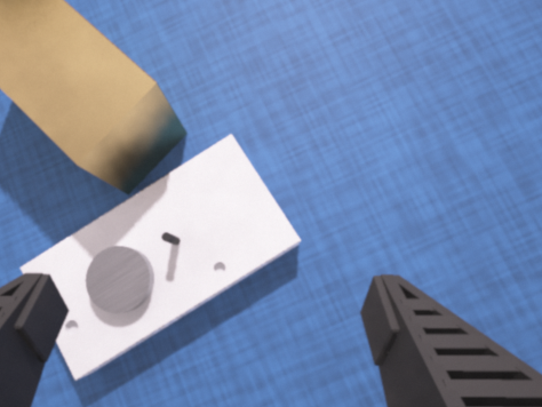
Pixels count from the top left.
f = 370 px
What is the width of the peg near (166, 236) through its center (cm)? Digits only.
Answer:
0.4
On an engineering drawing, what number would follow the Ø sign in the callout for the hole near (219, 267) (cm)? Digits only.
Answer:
0.6
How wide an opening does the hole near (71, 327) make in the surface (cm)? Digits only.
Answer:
0.7
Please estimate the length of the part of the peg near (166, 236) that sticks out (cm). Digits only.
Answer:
1.7
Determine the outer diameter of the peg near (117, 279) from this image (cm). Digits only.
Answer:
3.3
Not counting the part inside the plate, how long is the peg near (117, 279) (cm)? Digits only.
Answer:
0.7
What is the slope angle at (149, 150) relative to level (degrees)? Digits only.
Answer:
90
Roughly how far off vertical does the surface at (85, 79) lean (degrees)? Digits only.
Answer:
90
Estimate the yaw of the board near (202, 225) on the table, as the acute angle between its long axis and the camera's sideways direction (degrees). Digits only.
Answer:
32
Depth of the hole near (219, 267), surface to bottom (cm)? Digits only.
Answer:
0.3
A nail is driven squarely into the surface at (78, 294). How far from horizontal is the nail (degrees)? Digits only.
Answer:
90
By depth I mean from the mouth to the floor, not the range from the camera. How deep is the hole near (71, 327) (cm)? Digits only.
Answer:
0.4
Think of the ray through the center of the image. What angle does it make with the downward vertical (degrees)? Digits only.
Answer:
13
